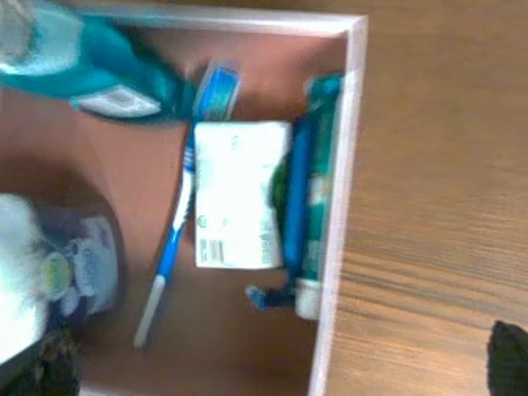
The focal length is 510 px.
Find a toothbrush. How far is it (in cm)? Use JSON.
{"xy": [217, 89], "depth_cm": 32.6}
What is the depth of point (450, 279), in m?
0.297
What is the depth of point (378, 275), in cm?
30.5
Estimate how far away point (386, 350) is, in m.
0.300
